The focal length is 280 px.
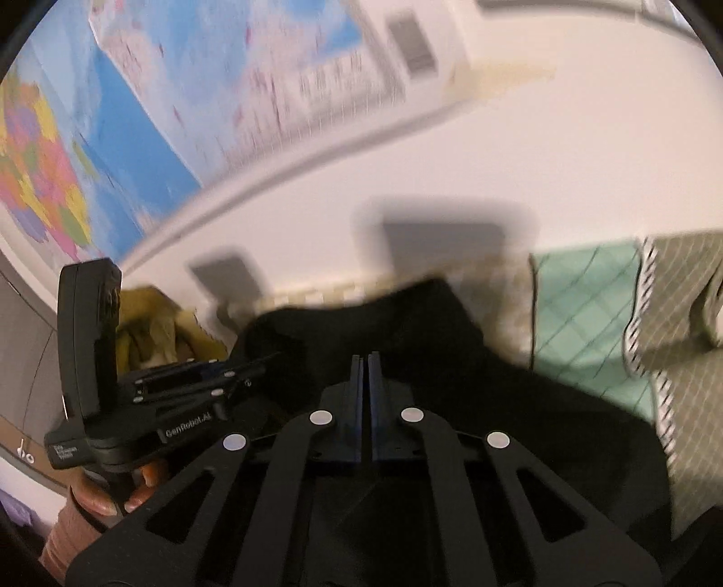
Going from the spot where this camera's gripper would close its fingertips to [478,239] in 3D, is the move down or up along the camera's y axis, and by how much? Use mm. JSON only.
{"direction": "up", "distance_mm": 71}

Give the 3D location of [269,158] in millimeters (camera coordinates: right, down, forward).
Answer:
(-56, -86, 156)

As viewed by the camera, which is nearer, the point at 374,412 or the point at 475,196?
the point at 374,412

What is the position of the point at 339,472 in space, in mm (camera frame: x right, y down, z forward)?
(-5, 48, 65)

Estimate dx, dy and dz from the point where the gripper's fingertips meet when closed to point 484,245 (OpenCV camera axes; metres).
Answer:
(0.080, -0.068, 0.037)

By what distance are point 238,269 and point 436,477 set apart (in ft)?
0.800

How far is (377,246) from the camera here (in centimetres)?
19.1

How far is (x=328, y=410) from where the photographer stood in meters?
0.087

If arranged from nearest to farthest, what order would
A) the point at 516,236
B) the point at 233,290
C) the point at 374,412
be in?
the point at 374,412, the point at 516,236, the point at 233,290

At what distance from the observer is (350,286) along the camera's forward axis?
22.2 cm

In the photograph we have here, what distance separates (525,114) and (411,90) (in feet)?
0.193

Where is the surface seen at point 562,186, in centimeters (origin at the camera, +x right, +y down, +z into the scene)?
(11.5, -6.1, 11.9)

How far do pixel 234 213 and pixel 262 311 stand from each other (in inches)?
4.18

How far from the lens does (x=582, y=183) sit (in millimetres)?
112

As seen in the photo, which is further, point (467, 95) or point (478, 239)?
point (478, 239)

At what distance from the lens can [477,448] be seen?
67mm

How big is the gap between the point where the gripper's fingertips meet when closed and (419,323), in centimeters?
5.9

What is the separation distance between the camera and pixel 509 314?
179 millimetres

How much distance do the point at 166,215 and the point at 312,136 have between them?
172 millimetres

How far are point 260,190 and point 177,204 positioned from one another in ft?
0.308

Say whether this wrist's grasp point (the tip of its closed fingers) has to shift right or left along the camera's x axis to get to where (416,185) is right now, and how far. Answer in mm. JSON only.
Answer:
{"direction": "right", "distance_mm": 32}

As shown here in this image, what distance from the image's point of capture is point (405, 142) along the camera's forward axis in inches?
5.18

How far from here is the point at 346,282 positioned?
0.733ft

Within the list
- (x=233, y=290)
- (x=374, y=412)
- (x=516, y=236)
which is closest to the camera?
(x=374, y=412)

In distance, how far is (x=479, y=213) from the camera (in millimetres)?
151

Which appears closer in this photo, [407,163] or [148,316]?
[407,163]

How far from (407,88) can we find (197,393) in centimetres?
20.2
